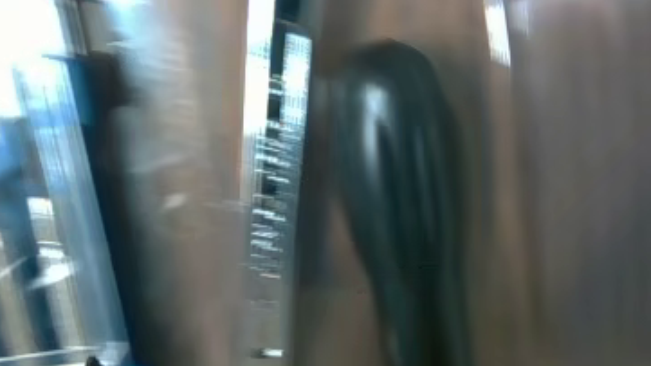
- depth reading for point (448,127) (millimetres): 116
- point (603,202) depth from viewpoint (millimetres): 133
- point (487,233) depth (from camera) (millimetres): 132
